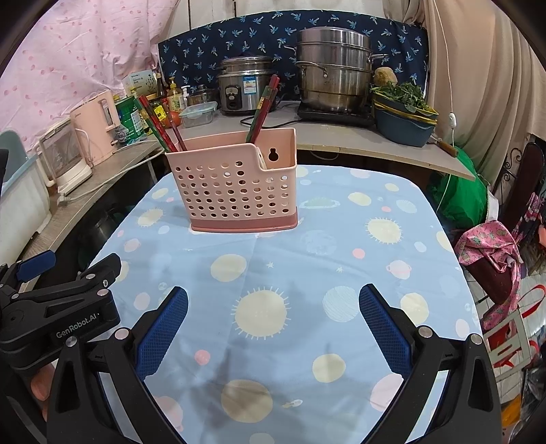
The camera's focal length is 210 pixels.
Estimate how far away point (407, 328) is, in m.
0.067
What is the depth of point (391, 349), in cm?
6.9
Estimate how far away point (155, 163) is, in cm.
66.4
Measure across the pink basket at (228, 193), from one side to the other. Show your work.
Real size ≈ 15.9 cm
Edges: (230, 132), (236, 232)
Size in pixels = √((236 - 230)² + (232 - 132)²) = 100 px
